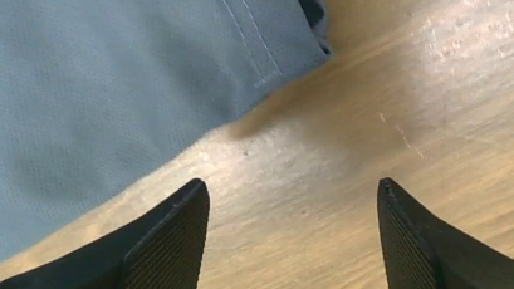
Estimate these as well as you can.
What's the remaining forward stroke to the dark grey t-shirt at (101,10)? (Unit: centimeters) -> 4.5
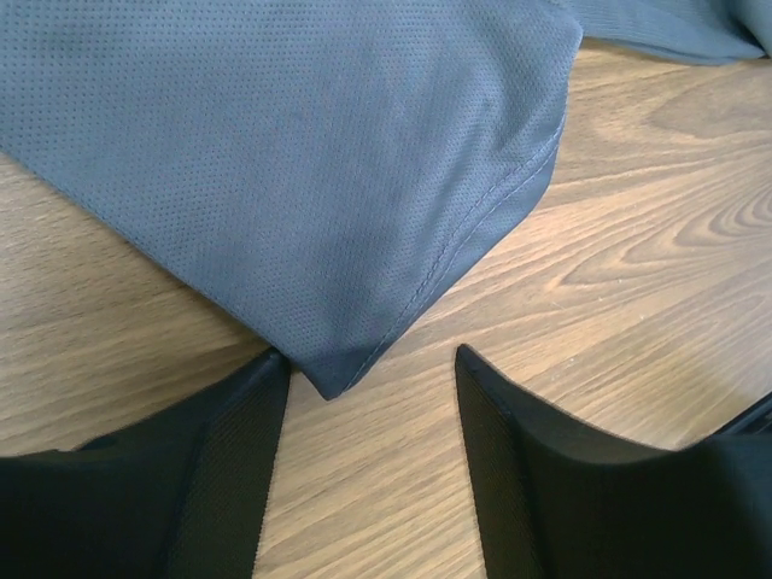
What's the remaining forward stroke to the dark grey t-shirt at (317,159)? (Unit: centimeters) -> 3.8
